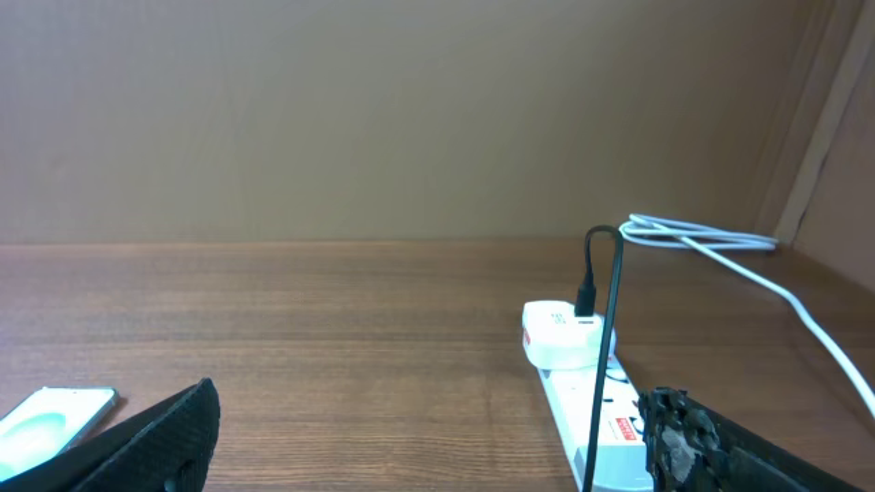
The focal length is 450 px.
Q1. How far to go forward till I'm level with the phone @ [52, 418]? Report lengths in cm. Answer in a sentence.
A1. Depth-wise, along the approach, the phone @ [52, 418] lies in front of the fingers by 16.7 centimeters.

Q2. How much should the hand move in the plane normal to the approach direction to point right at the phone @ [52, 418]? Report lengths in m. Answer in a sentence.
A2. To center the phone @ [52, 418] on the tool axis, the gripper moves 0.281 meters to the left and 0.179 meters down.

